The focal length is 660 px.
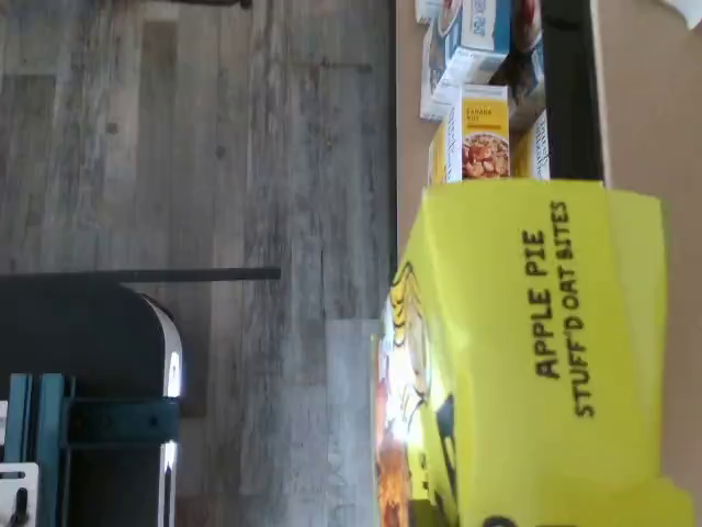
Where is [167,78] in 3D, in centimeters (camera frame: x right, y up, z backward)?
(-30.9, 31.5, -106.3)

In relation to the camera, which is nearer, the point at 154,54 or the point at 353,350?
the point at 353,350

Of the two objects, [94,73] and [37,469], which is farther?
[94,73]

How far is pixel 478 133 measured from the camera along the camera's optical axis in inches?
31.05

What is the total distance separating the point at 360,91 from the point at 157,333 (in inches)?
23.56

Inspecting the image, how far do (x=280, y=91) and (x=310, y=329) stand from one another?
0.391 meters

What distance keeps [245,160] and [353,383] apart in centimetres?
38.7

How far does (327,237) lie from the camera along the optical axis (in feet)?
3.371

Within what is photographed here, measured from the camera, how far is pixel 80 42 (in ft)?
3.495

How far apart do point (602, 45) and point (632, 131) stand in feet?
0.145

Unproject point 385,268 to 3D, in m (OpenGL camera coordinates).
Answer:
(0.039, 0.011, -1.026)

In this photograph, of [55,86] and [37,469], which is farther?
[55,86]

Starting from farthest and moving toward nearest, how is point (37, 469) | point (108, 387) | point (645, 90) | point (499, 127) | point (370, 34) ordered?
1. point (370, 34)
2. point (499, 127)
3. point (108, 387)
4. point (37, 469)
5. point (645, 90)

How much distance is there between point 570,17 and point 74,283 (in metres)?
0.516

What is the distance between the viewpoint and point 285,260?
1014 mm

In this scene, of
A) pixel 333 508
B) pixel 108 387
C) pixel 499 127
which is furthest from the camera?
pixel 333 508

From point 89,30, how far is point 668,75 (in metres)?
1.001

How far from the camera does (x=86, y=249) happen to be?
0.994 metres

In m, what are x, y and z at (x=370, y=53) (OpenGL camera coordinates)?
(0.016, 0.368, -1.101)

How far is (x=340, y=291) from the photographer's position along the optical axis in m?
1.011

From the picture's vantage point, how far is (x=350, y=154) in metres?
1.061

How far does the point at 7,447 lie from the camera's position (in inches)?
21.80

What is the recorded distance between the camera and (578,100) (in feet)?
1.095
